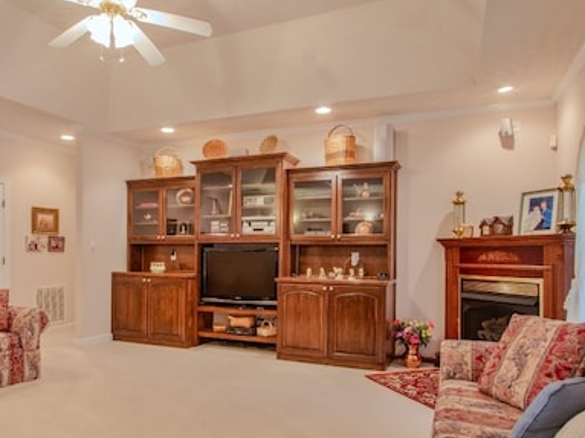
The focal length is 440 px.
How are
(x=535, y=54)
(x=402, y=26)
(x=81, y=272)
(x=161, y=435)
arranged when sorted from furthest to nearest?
1. (x=81, y=272)
2. (x=402, y=26)
3. (x=535, y=54)
4. (x=161, y=435)

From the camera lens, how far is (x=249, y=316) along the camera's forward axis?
5.27 m

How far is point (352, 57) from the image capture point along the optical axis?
464cm

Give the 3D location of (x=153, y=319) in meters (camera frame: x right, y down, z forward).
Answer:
(-1.79, 1.30, 5.43)

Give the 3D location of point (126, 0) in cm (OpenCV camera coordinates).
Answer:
(-111, -143, 293)

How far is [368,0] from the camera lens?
4.46 metres

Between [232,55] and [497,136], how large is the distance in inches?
117

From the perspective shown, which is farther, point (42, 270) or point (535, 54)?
point (42, 270)

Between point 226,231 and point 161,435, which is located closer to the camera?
point 161,435

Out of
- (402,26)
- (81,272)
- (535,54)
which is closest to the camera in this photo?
(535,54)

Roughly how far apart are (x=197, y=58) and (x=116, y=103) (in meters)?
1.27

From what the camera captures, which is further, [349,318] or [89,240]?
[89,240]

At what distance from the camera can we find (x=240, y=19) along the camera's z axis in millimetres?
4679

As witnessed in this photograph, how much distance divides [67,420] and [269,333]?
259 cm

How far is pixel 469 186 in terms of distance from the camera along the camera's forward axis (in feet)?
15.9

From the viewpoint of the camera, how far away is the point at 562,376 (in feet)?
6.77

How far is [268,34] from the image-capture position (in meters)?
4.91

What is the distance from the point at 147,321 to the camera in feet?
17.9

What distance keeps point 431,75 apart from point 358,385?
2956mm

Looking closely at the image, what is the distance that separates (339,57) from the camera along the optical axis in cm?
469

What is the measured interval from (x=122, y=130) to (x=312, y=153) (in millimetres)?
2458

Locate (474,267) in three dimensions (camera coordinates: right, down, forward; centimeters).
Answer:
(173, 49, 440)

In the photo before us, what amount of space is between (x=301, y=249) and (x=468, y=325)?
6.66ft
